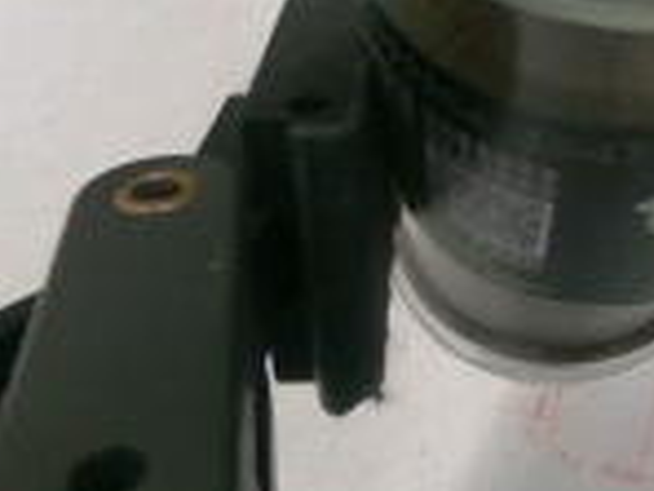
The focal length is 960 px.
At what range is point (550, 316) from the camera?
108 millimetres

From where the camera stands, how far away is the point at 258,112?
0.283 ft

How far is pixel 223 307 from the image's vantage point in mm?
69

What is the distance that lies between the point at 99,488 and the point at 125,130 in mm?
168

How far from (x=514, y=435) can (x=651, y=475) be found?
0.092ft

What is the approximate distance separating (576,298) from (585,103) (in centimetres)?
3.5

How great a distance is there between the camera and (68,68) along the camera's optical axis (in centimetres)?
22.6

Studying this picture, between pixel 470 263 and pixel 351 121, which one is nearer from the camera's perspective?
pixel 351 121

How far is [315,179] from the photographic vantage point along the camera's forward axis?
84 mm

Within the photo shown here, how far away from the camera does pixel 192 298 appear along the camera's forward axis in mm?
71

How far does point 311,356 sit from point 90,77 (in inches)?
5.86

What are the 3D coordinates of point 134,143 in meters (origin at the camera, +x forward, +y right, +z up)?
(0.219, -0.041, 0.023)

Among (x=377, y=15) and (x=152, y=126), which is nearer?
(x=377, y=15)

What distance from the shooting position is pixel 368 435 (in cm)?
19.2

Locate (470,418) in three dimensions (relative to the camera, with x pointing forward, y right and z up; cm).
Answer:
(19.2, 2.9, -3.4)

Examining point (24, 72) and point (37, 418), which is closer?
point (37, 418)

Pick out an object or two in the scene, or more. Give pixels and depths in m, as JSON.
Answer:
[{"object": "jar", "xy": [612, 152], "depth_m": 0.079}]

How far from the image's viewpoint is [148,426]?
61 millimetres
